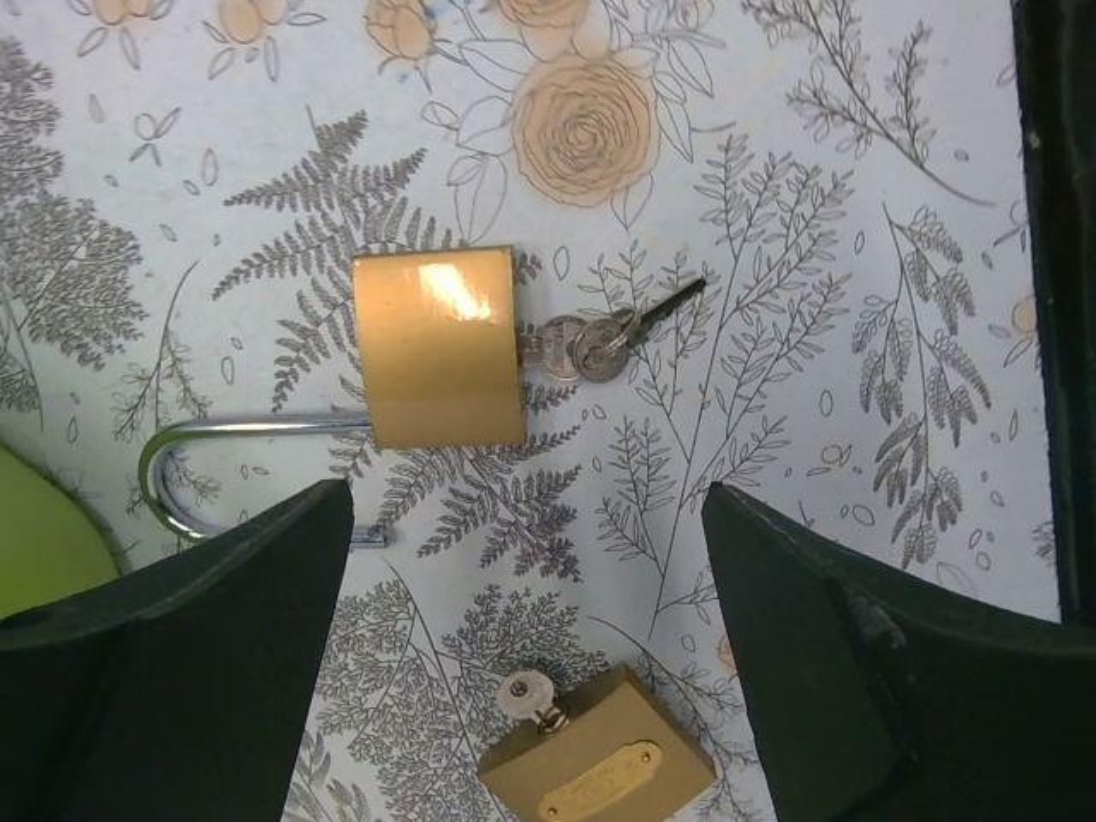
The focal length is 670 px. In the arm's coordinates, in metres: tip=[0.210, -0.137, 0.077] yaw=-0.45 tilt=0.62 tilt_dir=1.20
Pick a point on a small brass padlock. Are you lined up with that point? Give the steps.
Small brass padlock: pixel (603, 754)
Going straight down, the gripper lands at: (542, 425)
Error right in the picture ≈ 0.022 m
Error up in the picture ≈ -0.107 m
Picture right, in the arm's axes = (cos(yaw), sin(yaw)) = (cos(-0.45), sin(-0.45)) = (0.900, -0.435)
Picture up, in the arm's axes = (-sin(yaw), cos(yaw)) = (0.435, 0.900)
Move = error right × picture right + error up × picture up = 0.022 × (0.900, -0.435) + (-0.107) × (0.435, 0.900) = (-0.027, -0.106) m
Target = tip + move = (0.210, -0.137) + (-0.027, -0.106) = (0.183, -0.243) m
Length of the move = √((-0.027)² + (-0.106)²) = 0.109 m
Lined up (within 0.02 m)? 0.109 ≥ 0.02, so no
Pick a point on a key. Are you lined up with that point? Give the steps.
Key: pixel (607, 341)
Going straight down, the gripper lands at: (542, 425)
Error right in the picture ≈ 0.019 m
Error up in the picture ≈ 0.028 m
Picture right, in the arm's axes = (cos(yaw), sin(yaw)) = (cos(-0.45), sin(-0.45)) = (0.900, -0.435)
Picture up, in the arm's axes = (-sin(yaw), cos(yaw)) = (0.435, 0.900)
Move = error right × picture right + error up × picture up = 0.019 × (0.900, -0.435) + 0.028 × (0.435, 0.900) = (0.029, 0.017) m
Target = tip + move = (0.210, -0.137) + (0.029, 0.017) = (0.239, -0.120) m
Length of the move = √(0.029² + 0.017²) = 0.034 m
Lined up (within 0.02 m)? 0.034 ≥ 0.02, so no
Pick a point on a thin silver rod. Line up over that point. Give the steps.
Thin silver rod: pixel (154, 463)
Going straight down, the gripper lands at: (542, 425)
Error right in the picture ≈ -0.126 m
Error up in the picture ≈ -0.014 m
Picture right, in the arm's axes = (cos(yaw), sin(yaw)) = (cos(-0.45), sin(-0.45)) = (0.900, -0.435)
Picture up, in the arm's axes = (-sin(yaw), cos(yaw)) = (0.435, 0.900)
Move = error right × picture right + error up × picture up = -0.126 × (0.900, -0.435) + (-0.014) × (0.435, 0.900) = (-0.119, 0.042) m
Target = tip + move = (0.210, -0.137) + (-0.119, 0.042) = (0.091, -0.095) m
Length of the move = √((-0.119)² + 0.042²) = 0.126 m
Already lined up (within 0.02 m)? 0.126 ≥ 0.02, so no
